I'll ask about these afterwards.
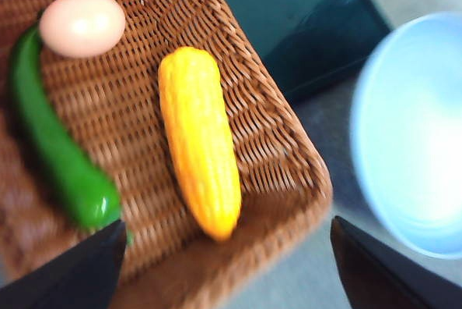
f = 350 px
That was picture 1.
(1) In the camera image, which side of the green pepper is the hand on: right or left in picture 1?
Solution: Right.
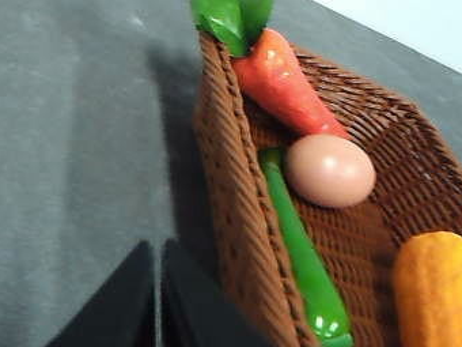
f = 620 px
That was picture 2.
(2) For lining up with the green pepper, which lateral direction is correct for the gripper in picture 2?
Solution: Right.
